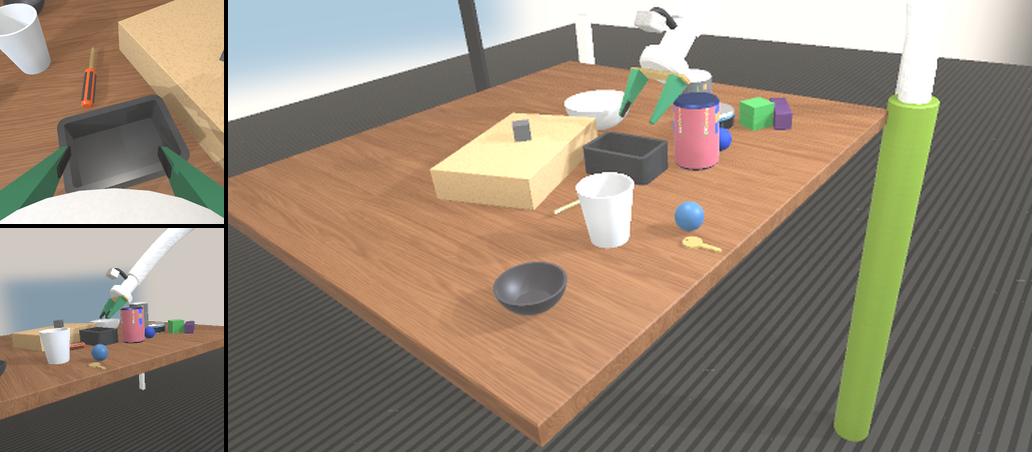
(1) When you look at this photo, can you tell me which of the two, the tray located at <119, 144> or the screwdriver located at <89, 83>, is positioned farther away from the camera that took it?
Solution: the screwdriver
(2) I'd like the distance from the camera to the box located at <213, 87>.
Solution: 192 millimeters
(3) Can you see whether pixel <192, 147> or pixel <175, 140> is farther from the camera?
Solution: pixel <192, 147>
